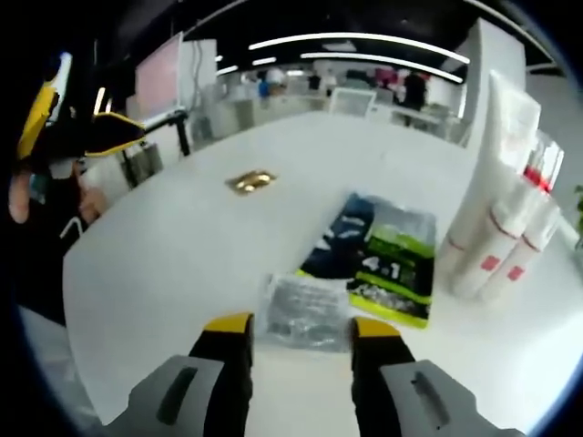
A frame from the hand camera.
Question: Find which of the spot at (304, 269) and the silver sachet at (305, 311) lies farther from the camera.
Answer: The spot at (304, 269).

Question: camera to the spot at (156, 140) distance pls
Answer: Roughly 131.4 centimetres.

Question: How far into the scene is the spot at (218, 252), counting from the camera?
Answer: Roughly 18.0 centimetres.

